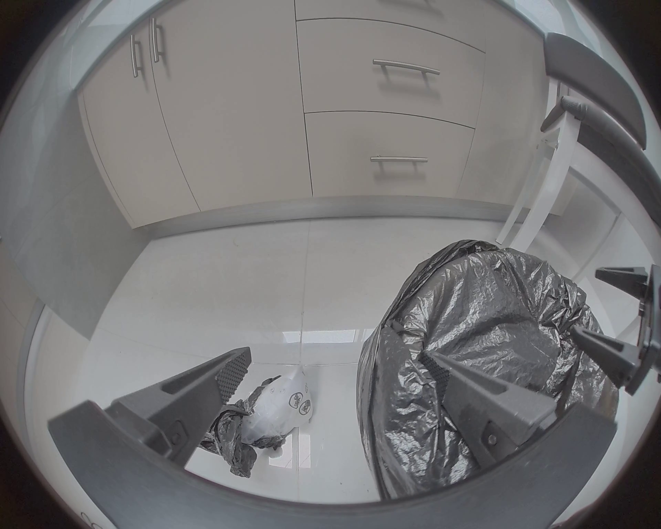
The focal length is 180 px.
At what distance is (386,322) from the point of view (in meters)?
0.096

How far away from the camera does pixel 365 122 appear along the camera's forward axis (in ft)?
1.128

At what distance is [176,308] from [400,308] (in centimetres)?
53.9

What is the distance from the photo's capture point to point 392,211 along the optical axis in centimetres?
59.2

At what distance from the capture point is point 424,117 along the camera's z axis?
32.5 centimetres

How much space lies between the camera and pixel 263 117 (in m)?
0.325

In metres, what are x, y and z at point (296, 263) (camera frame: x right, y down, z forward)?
(-0.090, -0.004, 0.473)

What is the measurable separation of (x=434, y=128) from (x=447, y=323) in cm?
49.5

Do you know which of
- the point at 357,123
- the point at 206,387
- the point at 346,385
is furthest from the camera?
the point at 357,123

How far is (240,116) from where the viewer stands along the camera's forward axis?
31.4cm

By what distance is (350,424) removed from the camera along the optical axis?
0.223 metres

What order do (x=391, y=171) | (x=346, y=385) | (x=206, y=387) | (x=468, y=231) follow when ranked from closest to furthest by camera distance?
(x=206, y=387), (x=346, y=385), (x=391, y=171), (x=468, y=231)

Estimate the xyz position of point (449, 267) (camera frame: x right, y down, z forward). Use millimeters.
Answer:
(85, 2, 112)

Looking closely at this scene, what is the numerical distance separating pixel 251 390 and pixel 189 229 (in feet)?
2.188

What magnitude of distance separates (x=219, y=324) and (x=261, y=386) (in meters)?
0.203

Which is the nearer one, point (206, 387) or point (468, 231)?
point (206, 387)

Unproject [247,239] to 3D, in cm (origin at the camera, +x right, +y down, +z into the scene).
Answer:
(-27.4, -8.5, 55.4)

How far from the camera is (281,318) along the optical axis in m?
0.363

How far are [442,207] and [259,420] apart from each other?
764 mm

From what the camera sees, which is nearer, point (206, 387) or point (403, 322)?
point (206, 387)

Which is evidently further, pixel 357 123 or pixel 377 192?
pixel 377 192

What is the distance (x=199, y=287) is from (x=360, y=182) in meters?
0.535

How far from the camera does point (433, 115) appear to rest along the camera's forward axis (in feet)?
1.038
